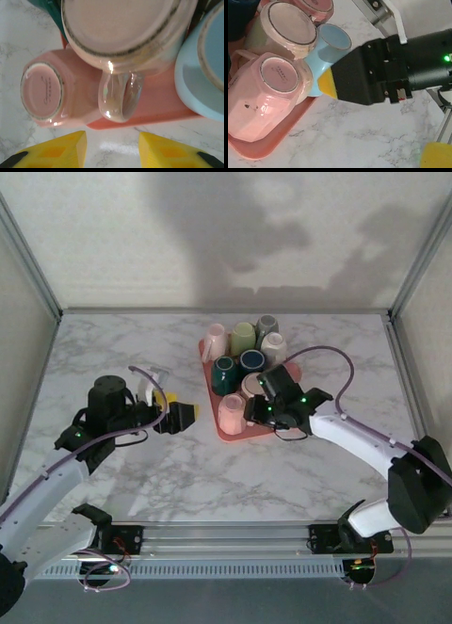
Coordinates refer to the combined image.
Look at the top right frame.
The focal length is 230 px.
Operator: Check the distance from my fingertips to the pink upside-down mug seen at column 266, row 93. I need it in mm. Just the number.
Robot: 146
